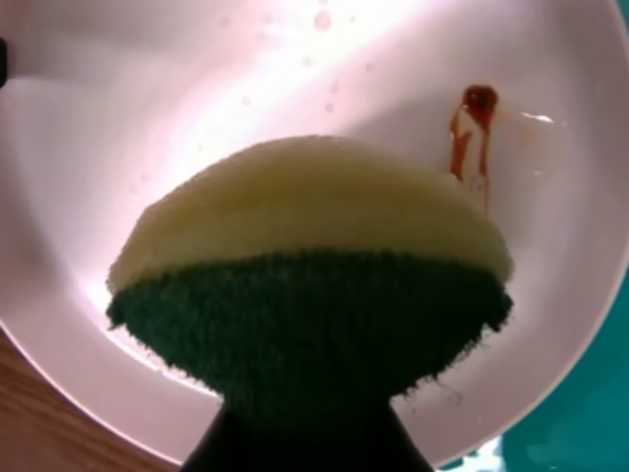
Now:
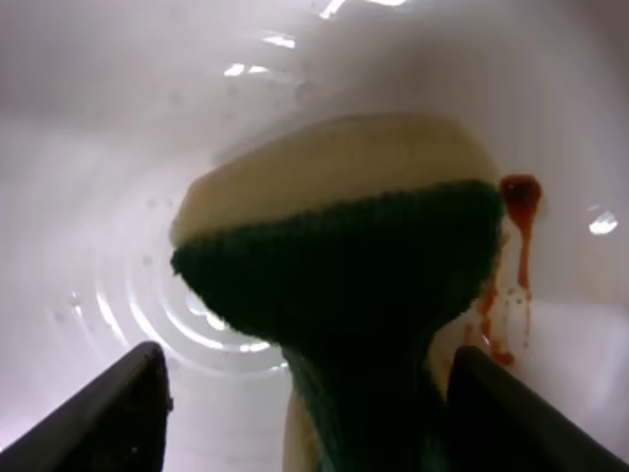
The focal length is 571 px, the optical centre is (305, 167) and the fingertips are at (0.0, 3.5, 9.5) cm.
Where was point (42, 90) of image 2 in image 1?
[126, 18]
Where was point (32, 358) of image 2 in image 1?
[110, 223]
